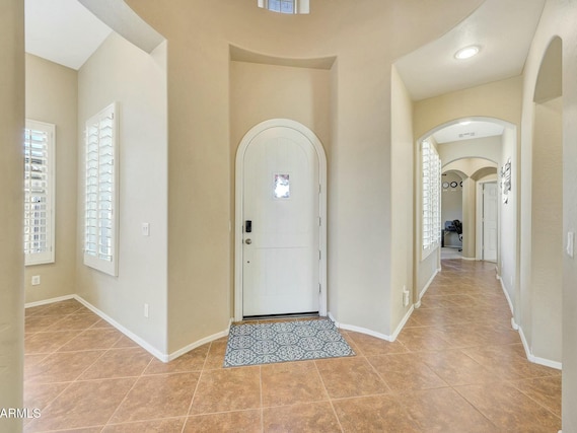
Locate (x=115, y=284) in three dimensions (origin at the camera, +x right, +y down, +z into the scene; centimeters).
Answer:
(-181, 71, 285)

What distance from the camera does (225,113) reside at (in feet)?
8.78

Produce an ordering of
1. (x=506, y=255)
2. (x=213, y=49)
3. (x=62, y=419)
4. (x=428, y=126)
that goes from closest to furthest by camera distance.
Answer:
1. (x=62, y=419)
2. (x=213, y=49)
3. (x=428, y=126)
4. (x=506, y=255)

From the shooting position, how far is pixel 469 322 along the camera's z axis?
3006 millimetres

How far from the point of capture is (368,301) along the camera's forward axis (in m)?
2.74

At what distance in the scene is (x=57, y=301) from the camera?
3.61 meters

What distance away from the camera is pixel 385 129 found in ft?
8.49

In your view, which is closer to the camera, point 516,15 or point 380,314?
point 516,15

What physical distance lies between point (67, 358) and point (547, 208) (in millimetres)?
4148

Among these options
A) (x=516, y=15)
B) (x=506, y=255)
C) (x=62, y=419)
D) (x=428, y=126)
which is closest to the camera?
(x=62, y=419)

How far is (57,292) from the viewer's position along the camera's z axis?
143 inches

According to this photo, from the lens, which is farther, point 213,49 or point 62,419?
point 213,49

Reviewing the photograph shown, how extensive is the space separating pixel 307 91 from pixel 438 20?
1.35 m

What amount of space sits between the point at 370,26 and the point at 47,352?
426 centimetres

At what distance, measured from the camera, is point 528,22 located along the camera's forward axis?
201cm

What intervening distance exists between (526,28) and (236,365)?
11.5 ft

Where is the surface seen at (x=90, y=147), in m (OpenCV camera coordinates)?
(-2.31, -0.81, 3.19)

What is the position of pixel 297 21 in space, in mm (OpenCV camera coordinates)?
(99, -2056, 2843)

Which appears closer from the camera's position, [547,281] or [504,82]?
[547,281]

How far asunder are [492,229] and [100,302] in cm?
846

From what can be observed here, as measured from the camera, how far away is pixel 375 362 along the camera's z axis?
223 cm

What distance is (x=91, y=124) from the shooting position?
10.6 feet

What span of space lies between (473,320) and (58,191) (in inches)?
213
